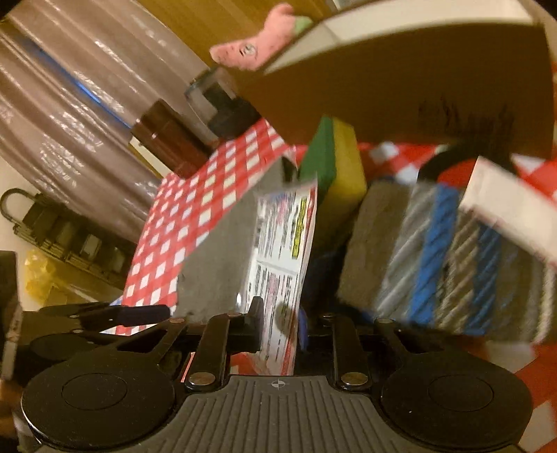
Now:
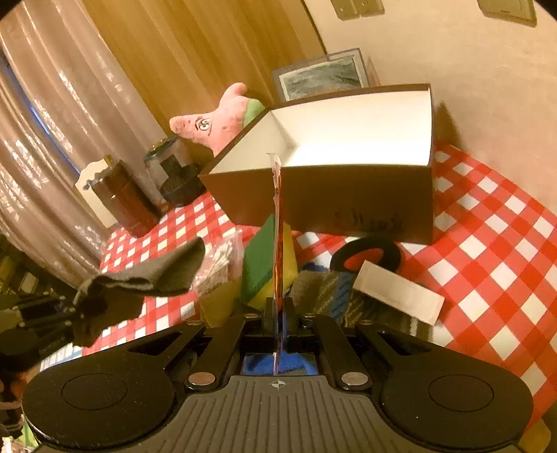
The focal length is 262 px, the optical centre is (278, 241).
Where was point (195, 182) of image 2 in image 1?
[247, 110]
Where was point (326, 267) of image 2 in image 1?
[412, 181]
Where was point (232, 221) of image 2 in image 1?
[286, 142]
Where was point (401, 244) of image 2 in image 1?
[514, 156]
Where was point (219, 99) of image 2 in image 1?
[264, 22]
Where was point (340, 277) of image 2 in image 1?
[437, 191]
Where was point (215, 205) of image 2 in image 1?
[268, 130]
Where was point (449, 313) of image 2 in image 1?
out of view
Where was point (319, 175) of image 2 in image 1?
[389, 47]
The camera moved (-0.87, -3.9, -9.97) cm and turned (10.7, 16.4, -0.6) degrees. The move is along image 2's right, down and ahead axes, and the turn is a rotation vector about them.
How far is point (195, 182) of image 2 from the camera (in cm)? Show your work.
In image 1: (247, 110)
Lens distortion: too large to triangulate
Depth ≈ 60.0 cm
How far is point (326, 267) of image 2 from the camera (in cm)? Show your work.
In image 1: (412, 181)
Lens distortion: too large to triangulate
Depth ≈ 32.8 cm
